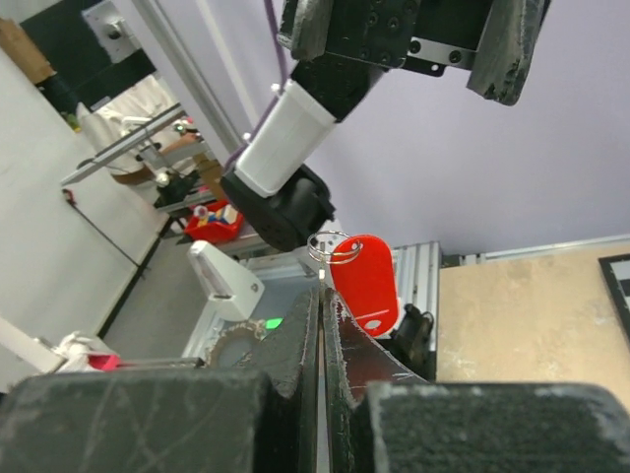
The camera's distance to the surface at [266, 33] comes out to 27.6 inches.
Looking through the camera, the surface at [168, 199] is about 67.7 inches away.
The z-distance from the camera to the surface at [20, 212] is 93.3 inches.
